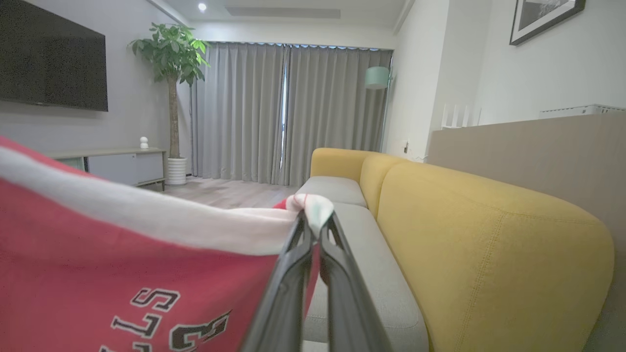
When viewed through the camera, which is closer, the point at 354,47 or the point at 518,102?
the point at 518,102

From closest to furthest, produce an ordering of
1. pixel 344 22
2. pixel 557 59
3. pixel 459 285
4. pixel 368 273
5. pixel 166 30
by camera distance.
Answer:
1. pixel 459 285
2. pixel 368 273
3. pixel 557 59
4. pixel 166 30
5. pixel 344 22

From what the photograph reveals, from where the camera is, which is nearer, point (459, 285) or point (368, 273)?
point (459, 285)

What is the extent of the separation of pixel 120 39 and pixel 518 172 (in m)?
3.46

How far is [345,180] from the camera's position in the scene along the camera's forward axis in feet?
8.29

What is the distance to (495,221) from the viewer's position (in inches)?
19.66

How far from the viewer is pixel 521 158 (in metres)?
0.81

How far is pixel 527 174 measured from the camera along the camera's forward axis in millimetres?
777

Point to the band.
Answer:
(122, 220)

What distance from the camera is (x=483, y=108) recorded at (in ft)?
4.94

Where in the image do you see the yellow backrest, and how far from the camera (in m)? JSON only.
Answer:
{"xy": [489, 234], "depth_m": 0.499}

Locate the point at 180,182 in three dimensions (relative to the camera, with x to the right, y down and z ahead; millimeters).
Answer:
(-1781, -172, 3208)

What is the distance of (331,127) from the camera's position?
359.5cm

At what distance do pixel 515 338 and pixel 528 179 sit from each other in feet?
1.71

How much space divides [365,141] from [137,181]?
290.6cm

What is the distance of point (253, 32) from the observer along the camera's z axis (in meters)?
3.38

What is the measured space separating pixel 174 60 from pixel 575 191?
356.6 centimetres

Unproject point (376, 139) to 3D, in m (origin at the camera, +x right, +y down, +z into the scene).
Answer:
(0.934, -0.835, 3.564)

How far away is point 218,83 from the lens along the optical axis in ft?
11.81
